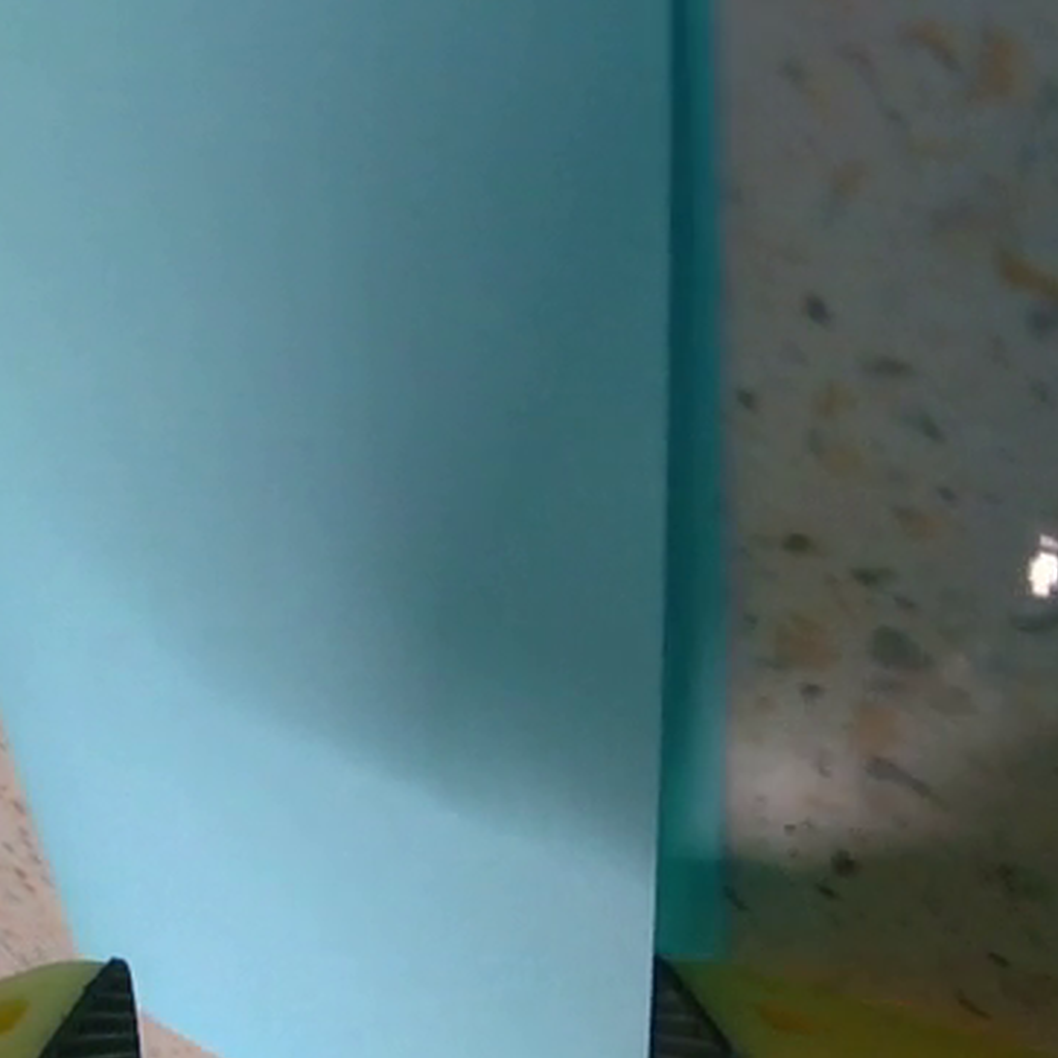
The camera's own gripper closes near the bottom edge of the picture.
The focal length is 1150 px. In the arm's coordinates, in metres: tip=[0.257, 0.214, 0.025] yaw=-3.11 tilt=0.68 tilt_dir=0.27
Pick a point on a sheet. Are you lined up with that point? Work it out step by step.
Sheet: pixel (307, 406)
Where the gripper would land, going straight down: (509, 875)
Error right in the picture ≈ -0.021 m
Error up in the picture ≈ 0.042 m
Picture right, in the arm's axes = (cos(yaw), sin(yaw)) = (cos(-3.11), sin(-3.11)) = (-1.000, -0.032)
Picture up, in the arm's axes = (-sin(yaw), cos(yaw)) = (0.032, -1.000)
Move = error right × picture right + error up × picture up = -0.021 × (-1.000, -0.032) + 0.042 × (0.032, -1.000) = (0.022, -0.041) m
Goal = tip + move = (0.257, 0.214) + (0.022, -0.041) = (0.279, 0.173) m
Length of the move = √(0.022² + (-0.041)²) = 0.047 m
Lined up (within 0.02 m)? 0.047 ≥ 0.02, so no
